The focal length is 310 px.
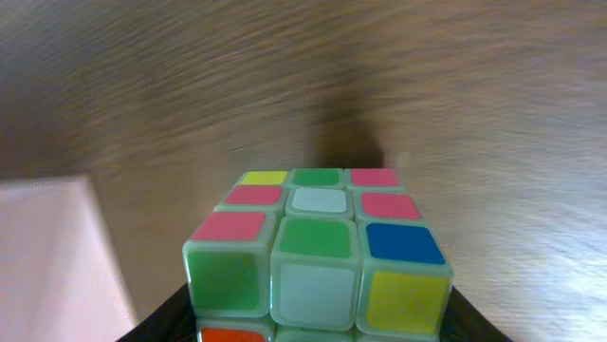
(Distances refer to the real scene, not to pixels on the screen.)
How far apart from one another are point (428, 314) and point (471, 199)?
63mm

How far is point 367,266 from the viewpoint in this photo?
0.061 metres

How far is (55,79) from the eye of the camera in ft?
0.631

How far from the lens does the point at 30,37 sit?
19.1cm

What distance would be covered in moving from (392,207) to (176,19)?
13.0 cm

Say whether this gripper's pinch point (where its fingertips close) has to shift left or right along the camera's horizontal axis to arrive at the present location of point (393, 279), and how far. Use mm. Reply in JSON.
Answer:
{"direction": "right", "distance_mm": 18}

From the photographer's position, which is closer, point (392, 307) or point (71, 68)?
point (392, 307)

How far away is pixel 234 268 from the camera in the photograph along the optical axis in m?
0.064

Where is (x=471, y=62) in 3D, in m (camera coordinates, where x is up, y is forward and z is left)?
(0.035, 0.100, -0.056)

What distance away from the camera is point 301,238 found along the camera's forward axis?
6.8cm

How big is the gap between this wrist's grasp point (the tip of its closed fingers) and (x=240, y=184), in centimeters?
3.5

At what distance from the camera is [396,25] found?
0.350ft

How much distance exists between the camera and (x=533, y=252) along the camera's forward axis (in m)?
0.107

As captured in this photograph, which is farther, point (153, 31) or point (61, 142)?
point (61, 142)

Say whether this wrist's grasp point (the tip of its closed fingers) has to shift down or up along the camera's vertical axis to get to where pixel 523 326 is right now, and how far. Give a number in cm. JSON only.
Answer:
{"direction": "down", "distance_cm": 2.4}

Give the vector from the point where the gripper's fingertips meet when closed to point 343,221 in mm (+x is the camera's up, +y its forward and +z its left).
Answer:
(22, -20, -11)

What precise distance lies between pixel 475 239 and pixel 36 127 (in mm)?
277

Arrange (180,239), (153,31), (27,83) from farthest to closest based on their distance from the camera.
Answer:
(27,83), (180,239), (153,31)

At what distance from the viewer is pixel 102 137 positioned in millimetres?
188

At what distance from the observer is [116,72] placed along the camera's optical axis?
0.169 m

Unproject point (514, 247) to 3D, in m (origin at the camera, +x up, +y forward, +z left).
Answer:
(-0.028, 0.110, -0.077)

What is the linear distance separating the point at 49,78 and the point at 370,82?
8.03 inches

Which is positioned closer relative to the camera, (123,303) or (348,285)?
(348,285)

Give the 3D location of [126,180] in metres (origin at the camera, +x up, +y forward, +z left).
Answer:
(-0.007, 0.189, 0.108)

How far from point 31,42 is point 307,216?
0.225 m

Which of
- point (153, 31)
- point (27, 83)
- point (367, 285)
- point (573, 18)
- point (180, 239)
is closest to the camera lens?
point (367, 285)

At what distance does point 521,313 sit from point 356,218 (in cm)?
8.8
